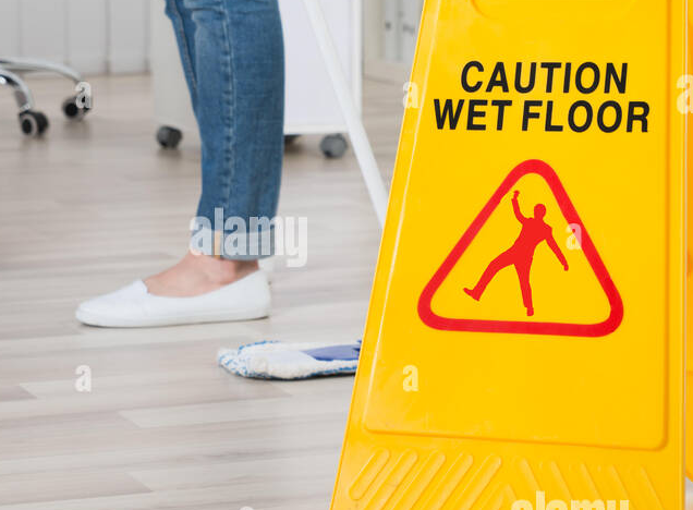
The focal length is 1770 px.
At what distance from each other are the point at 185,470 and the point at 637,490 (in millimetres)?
493

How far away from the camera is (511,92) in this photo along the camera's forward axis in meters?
1.21

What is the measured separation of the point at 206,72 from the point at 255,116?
0.08 m

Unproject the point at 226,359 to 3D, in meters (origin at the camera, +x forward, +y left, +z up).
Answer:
(1.87, 0.13, -0.11)

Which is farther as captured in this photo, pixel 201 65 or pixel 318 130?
pixel 318 130

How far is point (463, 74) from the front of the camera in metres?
1.22

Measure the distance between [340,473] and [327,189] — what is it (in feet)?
6.30

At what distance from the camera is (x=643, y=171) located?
1.19m

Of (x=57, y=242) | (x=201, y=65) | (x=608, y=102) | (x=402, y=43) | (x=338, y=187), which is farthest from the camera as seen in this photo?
(x=402, y=43)

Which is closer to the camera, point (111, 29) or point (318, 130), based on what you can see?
point (318, 130)

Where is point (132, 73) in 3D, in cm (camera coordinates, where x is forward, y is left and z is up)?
(516, 63, 53)

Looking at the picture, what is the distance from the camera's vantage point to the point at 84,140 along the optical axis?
3788 mm

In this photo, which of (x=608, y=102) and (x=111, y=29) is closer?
(x=608, y=102)

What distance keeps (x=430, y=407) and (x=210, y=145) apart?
91 cm

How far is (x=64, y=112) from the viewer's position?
13.2ft

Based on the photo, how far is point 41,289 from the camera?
2.31 m

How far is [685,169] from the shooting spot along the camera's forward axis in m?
1.19

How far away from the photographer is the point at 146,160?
11.3 feet

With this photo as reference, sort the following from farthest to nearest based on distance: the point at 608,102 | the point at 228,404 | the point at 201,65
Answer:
the point at 201,65
the point at 228,404
the point at 608,102

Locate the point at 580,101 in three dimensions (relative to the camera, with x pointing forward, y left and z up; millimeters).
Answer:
(1201, -157, 103)

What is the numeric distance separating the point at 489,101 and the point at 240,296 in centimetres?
93

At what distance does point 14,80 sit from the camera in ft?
13.0

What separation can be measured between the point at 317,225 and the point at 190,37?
71 cm
